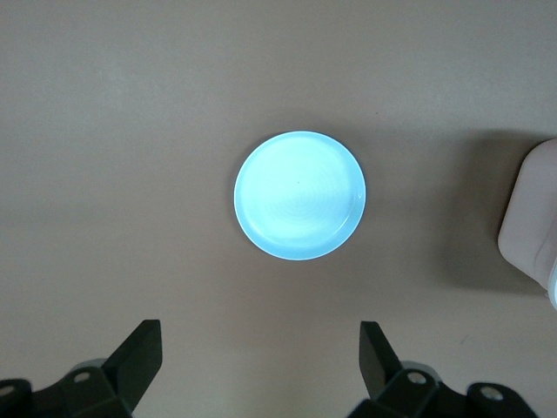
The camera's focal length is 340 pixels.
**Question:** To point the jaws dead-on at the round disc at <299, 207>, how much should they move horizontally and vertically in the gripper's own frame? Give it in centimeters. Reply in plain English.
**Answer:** The in-plane displacement from the gripper axis to the round disc at <299, 207> amounts to 3.7 centimeters to the right and 4.1 centimeters up.

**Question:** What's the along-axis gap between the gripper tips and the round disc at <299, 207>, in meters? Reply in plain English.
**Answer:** The axial distance from the jaws to the round disc at <299, 207> is 0.332 meters.

